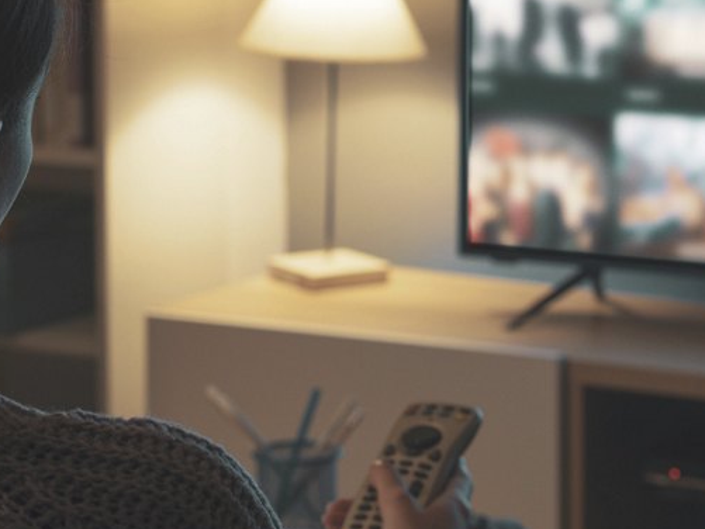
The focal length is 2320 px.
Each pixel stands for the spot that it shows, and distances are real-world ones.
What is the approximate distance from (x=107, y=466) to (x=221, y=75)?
9.34 ft

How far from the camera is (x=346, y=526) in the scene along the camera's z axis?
191 cm

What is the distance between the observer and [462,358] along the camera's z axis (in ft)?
11.3

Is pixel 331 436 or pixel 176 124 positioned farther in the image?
pixel 176 124

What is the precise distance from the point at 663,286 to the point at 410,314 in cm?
44

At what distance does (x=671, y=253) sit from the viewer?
11.6 feet

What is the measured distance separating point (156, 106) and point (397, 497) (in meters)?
2.11

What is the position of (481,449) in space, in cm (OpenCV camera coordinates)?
(19, 28, 347)

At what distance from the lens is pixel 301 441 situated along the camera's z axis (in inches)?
95.7

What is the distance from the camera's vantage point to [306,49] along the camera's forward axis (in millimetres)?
3628

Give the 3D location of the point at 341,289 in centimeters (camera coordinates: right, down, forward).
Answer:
(-2, 4, 384)

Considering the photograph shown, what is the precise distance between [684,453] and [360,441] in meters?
0.50

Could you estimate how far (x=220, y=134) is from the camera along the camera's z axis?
398cm

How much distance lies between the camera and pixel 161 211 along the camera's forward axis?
12.7 feet

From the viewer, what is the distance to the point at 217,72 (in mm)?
3953

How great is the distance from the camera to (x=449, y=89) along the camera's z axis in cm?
398

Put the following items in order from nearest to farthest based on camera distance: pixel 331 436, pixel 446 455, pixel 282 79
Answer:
pixel 446 455 < pixel 331 436 < pixel 282 79

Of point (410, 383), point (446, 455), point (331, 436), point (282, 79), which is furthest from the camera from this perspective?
point (282, 79)

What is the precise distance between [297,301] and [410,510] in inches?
78.8

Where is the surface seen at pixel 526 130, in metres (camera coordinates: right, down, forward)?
(0.27, -0.21, 3.63)

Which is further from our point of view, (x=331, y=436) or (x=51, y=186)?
(x=51, y=186)

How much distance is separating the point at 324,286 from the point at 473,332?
1.26ft

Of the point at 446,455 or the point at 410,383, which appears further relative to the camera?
the point at 410,383
